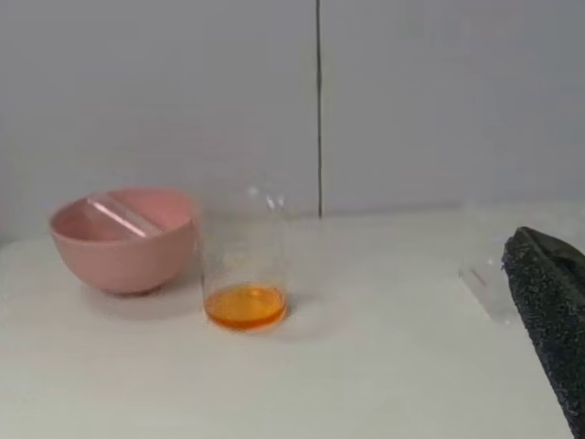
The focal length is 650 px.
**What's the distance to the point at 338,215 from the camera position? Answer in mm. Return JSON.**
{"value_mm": 798}

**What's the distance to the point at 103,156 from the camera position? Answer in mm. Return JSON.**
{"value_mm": 731}

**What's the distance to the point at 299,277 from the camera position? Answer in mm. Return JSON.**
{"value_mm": 637}

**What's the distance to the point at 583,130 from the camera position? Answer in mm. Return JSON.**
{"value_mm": 792}

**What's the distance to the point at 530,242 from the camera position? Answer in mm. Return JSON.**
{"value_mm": 121}

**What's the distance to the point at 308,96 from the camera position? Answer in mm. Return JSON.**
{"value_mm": 738}

